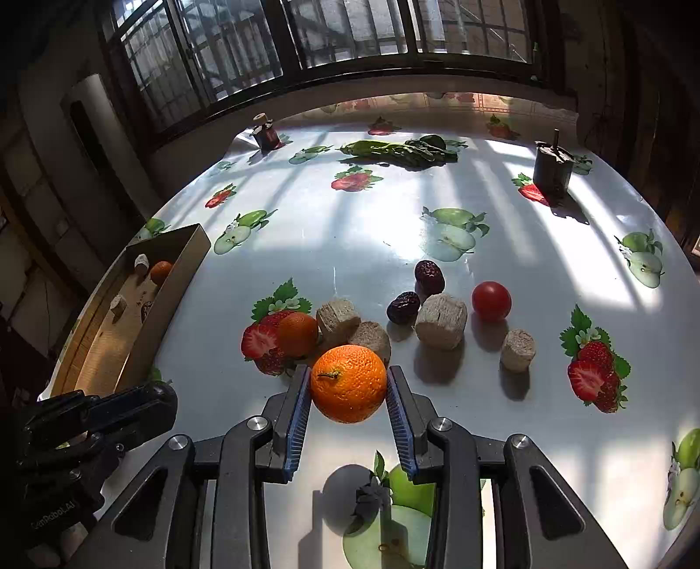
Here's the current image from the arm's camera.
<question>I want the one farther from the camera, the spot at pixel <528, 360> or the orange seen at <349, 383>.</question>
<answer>the spot at pixel <528, 360></answer>
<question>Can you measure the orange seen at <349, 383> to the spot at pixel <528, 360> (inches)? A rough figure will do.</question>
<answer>5in</answer>
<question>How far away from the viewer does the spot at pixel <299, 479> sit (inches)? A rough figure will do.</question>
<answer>6in</answer>
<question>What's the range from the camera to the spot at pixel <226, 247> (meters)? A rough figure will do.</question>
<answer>0.32m</answer>
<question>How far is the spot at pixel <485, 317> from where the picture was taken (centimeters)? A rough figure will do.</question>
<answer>17cm</answer>
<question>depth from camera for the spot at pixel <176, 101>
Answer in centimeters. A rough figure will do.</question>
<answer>123cm</answer>
